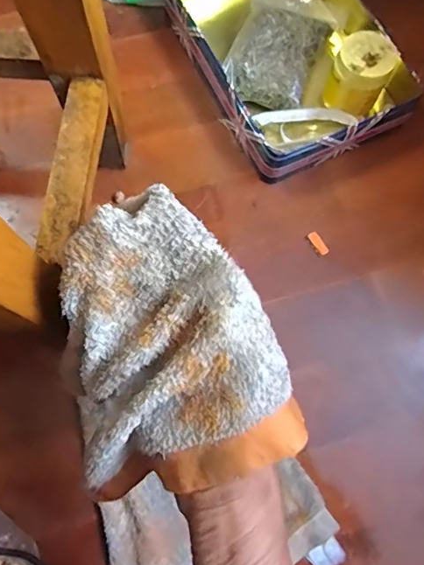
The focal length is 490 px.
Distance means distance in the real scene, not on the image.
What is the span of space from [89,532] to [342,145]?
1.477ft

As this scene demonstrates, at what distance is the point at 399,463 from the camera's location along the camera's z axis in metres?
0.481

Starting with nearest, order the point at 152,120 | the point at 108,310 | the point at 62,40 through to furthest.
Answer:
1. the point at 108,310
2. the point at 62,40
3. the point at 152,120

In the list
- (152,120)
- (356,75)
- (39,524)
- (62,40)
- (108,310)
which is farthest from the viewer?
(152,120)

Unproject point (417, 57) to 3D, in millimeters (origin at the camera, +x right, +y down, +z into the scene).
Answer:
(256, -282, 609)

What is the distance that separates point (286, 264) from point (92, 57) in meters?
0.280

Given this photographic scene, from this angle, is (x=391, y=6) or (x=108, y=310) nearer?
(x=108, y=310)

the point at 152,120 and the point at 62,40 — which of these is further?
the point at 152,120

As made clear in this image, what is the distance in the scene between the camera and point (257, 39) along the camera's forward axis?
54.7 cm

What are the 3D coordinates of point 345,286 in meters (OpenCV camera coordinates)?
(0.137, 0.004, 0.511)

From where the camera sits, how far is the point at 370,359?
1.618ft

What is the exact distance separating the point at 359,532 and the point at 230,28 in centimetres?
59.1

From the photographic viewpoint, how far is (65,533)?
17.14 inches

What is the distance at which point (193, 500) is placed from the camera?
0.265m

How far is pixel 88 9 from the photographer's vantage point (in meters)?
0.312

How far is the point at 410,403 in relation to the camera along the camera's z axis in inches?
19.33

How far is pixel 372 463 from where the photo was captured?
1.572 ft

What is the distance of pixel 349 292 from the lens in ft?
1.667

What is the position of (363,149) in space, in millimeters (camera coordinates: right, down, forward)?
(174, -152, 561)

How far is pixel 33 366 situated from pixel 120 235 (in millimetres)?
290

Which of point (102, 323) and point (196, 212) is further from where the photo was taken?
point (196, 212)

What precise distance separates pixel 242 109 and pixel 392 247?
21.5 centimetres

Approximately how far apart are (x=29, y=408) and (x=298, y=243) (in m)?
0.318
